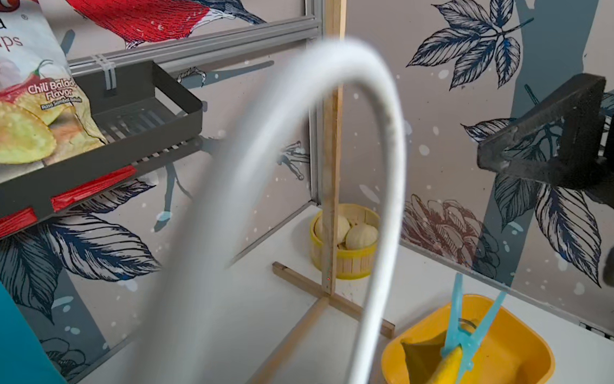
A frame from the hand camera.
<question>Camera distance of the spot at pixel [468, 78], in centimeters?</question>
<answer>65.4 cm</answer>
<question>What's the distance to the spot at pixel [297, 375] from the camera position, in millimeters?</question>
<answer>579 mm</answer>
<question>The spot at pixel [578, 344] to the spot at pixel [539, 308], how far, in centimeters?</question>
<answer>7.9 cm</answer>
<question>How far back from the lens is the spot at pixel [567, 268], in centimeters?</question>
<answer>67.3 cm</answer>
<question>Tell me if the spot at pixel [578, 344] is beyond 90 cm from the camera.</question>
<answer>no</answer>
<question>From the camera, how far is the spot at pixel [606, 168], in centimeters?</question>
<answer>20.9 cm</answer>
